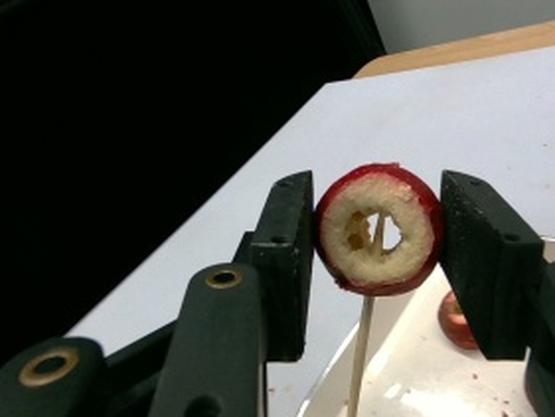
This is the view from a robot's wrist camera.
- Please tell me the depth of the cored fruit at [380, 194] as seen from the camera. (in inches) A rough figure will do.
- Along the camera's viewing axis, the cored fruit at [380, 194] is 3 inches out.
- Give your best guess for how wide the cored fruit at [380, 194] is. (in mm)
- For the cored fruit at [380, 194], the width is 26 millimeters.
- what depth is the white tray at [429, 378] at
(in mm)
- The camera is separated from the white tray at [429, 378] by 201 millimeters.
